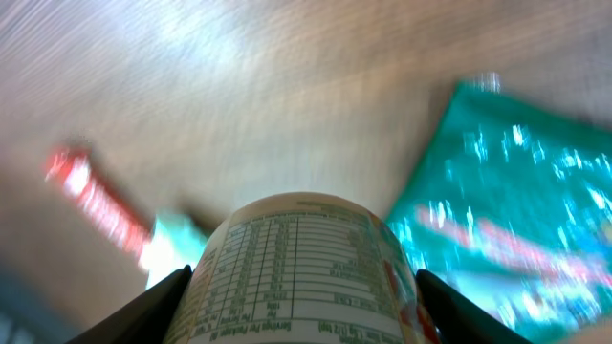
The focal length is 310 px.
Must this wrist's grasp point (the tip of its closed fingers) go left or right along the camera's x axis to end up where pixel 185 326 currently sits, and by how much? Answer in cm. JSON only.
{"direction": "left", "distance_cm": 2.4}

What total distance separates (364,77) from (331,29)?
0.085ft

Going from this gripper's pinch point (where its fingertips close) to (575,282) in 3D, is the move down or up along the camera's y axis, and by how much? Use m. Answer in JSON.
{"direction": "down", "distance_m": 0.023}

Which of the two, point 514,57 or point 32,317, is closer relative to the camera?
point 514,57

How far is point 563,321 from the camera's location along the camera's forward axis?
17.7 cm

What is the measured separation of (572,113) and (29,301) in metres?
0.573

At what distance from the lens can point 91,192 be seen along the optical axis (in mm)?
225

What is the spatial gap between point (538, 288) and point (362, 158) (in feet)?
0.394

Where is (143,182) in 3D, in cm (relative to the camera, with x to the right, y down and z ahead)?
(-11.3, 0.8, 21.9)

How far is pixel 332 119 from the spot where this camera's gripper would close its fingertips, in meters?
0.088

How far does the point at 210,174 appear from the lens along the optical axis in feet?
0.651

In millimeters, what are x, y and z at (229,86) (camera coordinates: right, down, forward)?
(-38, -44, 161)

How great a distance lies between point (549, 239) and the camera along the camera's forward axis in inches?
5.85

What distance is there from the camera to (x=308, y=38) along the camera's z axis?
13.8cm

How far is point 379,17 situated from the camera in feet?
0.415

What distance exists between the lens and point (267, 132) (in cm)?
17.1

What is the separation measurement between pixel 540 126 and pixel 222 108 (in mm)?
150

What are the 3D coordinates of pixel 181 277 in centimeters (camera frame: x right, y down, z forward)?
(-3.4, 2.9, 8.5)

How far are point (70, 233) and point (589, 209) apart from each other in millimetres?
375

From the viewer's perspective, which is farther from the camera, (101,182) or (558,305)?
(101,182)

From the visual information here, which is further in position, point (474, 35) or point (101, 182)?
point (101, 182)

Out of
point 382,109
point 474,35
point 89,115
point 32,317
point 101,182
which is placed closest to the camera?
point 474,35

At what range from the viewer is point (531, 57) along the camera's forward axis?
4.75 inches

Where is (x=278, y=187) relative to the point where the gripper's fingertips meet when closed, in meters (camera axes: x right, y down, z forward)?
(-0.015, -0.025, 0.096)

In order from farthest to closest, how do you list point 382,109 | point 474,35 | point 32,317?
point 32,317, point 382,109, point 474,35

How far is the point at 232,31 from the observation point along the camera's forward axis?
0.144 meters
